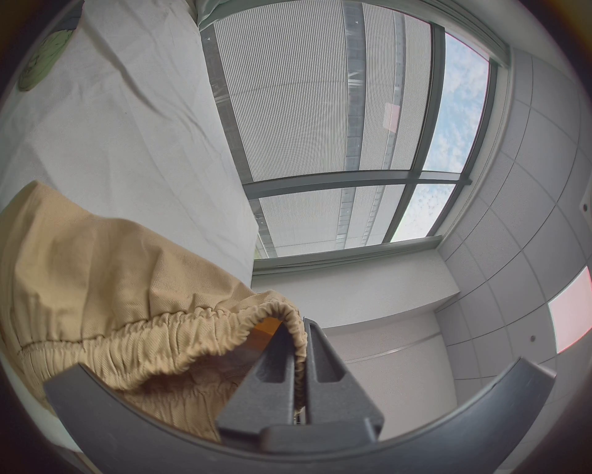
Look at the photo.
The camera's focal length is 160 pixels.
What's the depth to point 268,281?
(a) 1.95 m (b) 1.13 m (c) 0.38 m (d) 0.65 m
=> (a)
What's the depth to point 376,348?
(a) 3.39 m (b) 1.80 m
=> (b)
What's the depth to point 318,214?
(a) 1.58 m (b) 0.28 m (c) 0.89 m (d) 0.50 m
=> (a)
